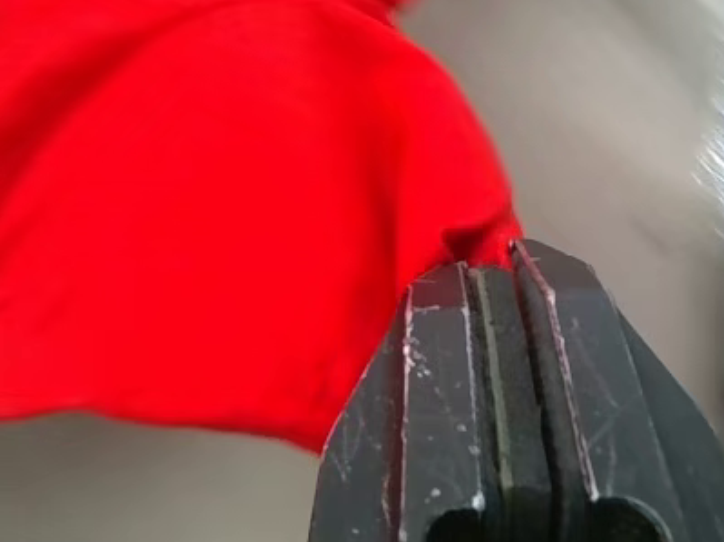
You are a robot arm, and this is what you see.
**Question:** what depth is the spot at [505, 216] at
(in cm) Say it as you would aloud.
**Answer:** ten centimetres

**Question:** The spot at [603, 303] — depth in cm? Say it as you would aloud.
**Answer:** seven centimetres

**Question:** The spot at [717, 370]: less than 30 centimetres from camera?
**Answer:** yes

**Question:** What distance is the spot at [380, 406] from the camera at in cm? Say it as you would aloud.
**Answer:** six centimetres

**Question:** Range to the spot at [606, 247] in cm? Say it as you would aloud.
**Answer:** twenty-three centimetres

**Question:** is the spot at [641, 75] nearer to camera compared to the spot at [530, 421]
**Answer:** no

